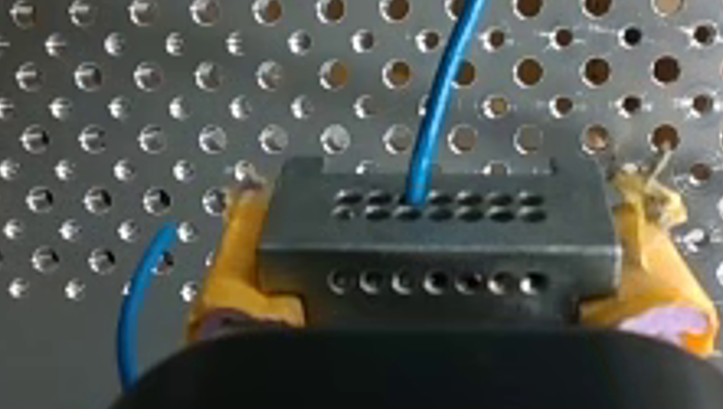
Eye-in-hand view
What's the 3D distance the spot at pixel (80, 384) to the spot at pixel (86, 148)? No need to be exact.
Answer:
8 cm
What's the 3D distance the spot at pixel (204, 171) to the spot at pixel (577, 70)? No need to be exact.
Answer:
12 cm
What's the 3D distance the spot at pixel (155, 57) to the spot at pixel (430, 37)? No need to be exact.
Answer:
9 cm
how far away is the spot at pixel (577, 70) from the camera in this shot
No need to be exact.
Answer:
28 cm
